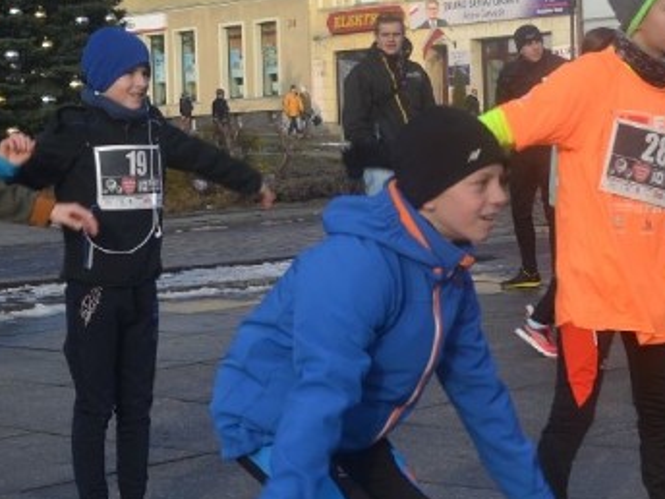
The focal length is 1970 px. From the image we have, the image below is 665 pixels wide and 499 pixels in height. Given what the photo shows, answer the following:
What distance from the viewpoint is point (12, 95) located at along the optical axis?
29.6 m

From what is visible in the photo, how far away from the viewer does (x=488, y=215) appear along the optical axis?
422 cm

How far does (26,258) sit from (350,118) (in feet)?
31.1

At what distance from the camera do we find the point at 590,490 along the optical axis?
7.46 metres

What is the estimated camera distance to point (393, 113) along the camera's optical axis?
1307 centimetres

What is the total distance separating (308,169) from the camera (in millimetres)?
35812

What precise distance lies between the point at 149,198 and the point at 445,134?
263cm

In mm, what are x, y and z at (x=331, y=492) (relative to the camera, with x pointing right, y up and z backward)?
(-2, -529, -4280)

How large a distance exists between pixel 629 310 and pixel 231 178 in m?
1.60

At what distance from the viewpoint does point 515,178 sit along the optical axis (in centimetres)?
1407

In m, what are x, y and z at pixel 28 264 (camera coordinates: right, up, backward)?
(-3.19, -0.15, -20.59)

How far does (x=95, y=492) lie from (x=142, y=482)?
0.16m

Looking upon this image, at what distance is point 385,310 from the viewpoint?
165 inches

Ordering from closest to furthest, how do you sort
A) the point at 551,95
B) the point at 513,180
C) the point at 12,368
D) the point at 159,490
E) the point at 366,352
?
the point at 366,352 < the point at 551,95 < the point at 159,490 < the point at 12,368 < the point at 513,180

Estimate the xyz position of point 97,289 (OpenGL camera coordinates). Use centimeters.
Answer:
(-80, -13, -665)

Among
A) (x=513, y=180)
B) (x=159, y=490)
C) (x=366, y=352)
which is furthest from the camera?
(x=513, y=180)

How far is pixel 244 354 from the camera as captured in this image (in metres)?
4.32

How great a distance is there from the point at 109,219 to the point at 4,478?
1802 mm

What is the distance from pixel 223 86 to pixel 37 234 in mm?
44240

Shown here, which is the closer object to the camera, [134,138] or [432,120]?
[432,120]

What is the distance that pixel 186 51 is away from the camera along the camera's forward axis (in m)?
71.9

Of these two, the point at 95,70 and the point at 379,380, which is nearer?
the point at 379,380

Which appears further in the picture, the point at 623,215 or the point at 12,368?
the point at 12,368
